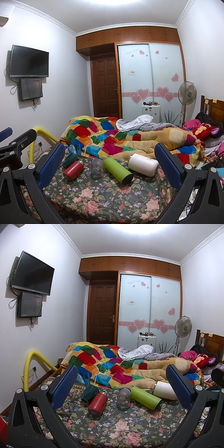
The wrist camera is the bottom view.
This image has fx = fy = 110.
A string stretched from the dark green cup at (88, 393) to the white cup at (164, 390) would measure 37 cm.
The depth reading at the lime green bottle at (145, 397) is 41 cm.
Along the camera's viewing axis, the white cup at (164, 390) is 42 cm out.
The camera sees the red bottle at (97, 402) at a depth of 39 cm.
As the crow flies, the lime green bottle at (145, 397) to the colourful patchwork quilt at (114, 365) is 56 cm.
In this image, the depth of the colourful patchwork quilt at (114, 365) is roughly 95 cm.
